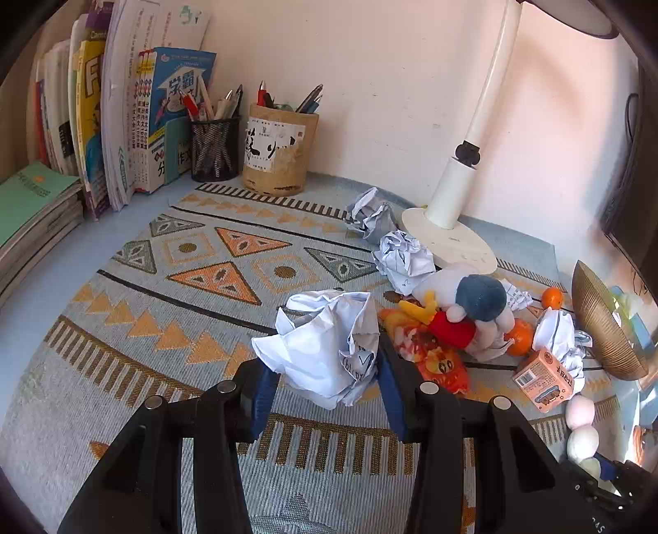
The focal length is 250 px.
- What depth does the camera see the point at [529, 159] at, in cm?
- 30.7 centimetres
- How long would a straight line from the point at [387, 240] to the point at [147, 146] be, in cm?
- 31.4 centimetres
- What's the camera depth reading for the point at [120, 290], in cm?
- 16.0 centimetres
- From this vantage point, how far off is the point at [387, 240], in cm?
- 22.2 centimetres
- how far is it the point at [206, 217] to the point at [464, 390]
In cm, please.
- 29.9 centimetres
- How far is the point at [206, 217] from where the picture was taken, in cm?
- 26.2 centimetres
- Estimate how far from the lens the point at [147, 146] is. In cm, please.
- 23.4 centimetres
